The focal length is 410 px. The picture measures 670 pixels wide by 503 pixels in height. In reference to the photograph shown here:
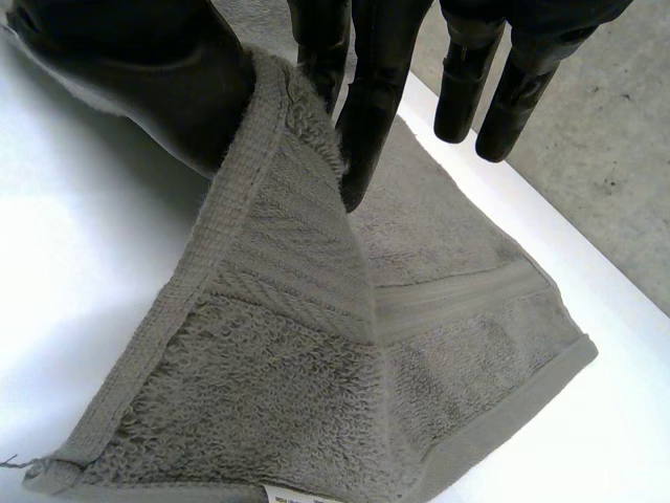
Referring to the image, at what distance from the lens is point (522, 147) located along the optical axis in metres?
0.65

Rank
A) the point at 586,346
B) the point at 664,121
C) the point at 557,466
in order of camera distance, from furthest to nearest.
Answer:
the point at 664,121 → the point at 586,346 → the point at 557,466

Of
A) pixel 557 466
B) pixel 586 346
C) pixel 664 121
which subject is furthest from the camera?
pixel 664 121

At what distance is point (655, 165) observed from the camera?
21.58 inches

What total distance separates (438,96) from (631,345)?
486mm

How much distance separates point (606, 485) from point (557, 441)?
39mm

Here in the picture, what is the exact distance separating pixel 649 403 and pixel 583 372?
8.5 cm

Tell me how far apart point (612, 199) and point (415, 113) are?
0.31 metres

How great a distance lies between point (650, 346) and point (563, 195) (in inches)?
10.05

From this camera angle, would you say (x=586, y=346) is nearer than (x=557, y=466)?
No

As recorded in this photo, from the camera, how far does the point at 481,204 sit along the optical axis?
19.03 inches

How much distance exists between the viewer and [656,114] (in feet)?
1.77

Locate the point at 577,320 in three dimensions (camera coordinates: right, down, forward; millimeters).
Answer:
(244, 71, 405)

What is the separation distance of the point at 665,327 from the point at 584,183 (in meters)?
0.22

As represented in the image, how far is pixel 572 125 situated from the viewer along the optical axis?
0.60 meters

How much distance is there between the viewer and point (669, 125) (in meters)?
0.53

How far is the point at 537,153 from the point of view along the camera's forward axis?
0.64 meters

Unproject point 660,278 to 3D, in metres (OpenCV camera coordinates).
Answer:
(0.455, 0.042, 0.565)

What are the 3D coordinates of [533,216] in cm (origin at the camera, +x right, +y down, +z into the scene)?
(27.3, -4.3, 55.5)

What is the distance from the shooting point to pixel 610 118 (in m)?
0.57

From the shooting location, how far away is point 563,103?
606 mm

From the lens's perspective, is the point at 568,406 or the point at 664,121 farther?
the point at 664,121

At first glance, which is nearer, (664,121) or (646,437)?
(646,437)
